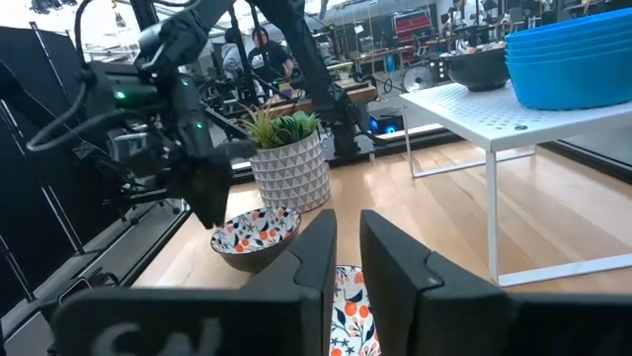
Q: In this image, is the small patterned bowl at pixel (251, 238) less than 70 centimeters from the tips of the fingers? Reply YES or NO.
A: YES.
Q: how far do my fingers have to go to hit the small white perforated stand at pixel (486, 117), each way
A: 16.9 centimeters to the right, 0.0 centimeters up and 24.4 centimeters forward.
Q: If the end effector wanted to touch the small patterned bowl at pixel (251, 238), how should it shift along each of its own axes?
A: 10.9 centimeters to the left, 19.3 centimeters down and 32.0 centimeters forward.
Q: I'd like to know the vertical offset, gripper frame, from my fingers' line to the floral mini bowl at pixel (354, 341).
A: 17.8 centimeters down.
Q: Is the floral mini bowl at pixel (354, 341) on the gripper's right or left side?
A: Right.
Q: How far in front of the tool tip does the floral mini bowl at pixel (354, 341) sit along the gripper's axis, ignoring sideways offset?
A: 12.0 centimeters.
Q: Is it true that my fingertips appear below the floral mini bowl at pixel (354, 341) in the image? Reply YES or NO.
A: NO.
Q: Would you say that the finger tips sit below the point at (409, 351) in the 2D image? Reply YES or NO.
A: NO.
